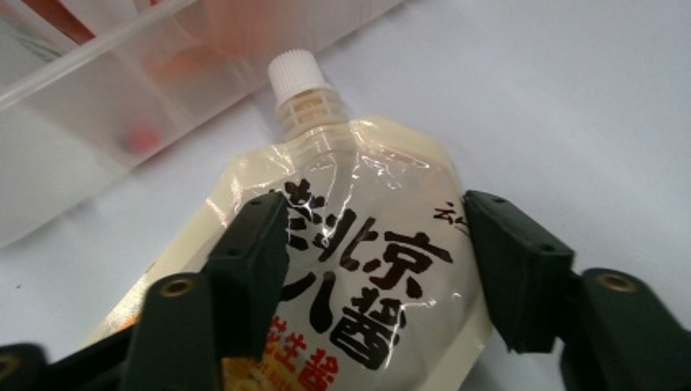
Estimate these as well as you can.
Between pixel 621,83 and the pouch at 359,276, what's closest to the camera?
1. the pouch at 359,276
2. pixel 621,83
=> 1.
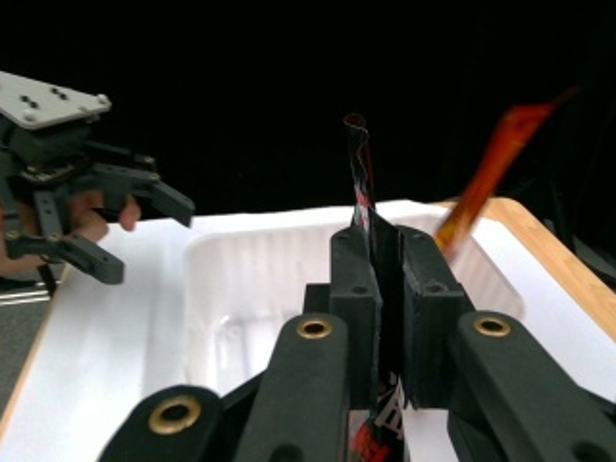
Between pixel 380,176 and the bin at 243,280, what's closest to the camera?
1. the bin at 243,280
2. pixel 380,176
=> 1.
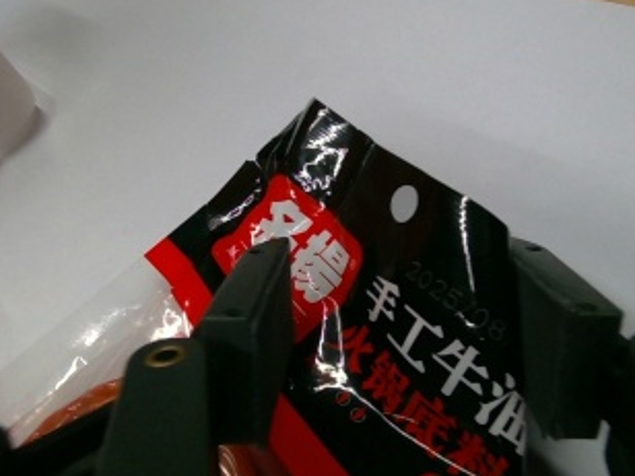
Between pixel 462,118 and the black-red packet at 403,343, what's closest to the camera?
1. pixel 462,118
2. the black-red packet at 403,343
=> 2.
